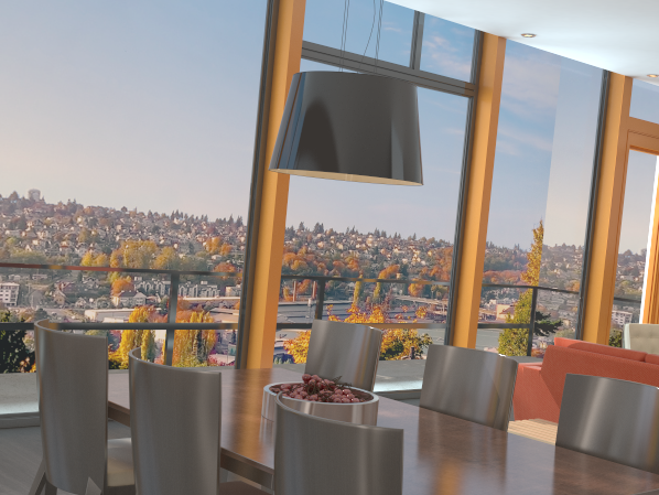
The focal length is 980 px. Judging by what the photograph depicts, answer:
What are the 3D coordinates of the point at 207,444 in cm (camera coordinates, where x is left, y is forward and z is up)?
(36, 290, -58)

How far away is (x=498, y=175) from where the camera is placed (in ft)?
28.9

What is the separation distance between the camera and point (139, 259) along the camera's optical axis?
6.52m

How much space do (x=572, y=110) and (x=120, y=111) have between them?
4846mm

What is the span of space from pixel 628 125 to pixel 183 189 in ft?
16.7

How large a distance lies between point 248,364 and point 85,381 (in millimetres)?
3699

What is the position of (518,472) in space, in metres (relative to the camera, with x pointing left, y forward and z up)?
(-0.59, 3.04, -0.71)

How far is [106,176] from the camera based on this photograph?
249 inches

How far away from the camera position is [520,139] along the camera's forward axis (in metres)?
8.97

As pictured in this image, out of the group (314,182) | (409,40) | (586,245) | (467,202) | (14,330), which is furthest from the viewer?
(586,245)

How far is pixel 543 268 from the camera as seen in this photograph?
9358mm

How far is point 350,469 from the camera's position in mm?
2319

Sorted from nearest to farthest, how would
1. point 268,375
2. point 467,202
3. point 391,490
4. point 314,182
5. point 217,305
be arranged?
point 391,490 → point 268,375 → point 217,305 → point 314,182 → point 467,202

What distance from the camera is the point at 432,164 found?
8237 millimetres

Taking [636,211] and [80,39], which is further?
[636,211]

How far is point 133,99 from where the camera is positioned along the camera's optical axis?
6.40 meters

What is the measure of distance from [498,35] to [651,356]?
12.2 ft

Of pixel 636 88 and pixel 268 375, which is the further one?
pixel 636 88

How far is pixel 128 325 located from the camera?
6.50 meters

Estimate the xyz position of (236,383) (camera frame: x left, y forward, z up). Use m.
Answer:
(0.40, 4.19, -0.58)

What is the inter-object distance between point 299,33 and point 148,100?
123cm

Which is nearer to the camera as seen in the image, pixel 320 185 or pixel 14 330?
pixel 14 330

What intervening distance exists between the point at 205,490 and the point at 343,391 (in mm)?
806
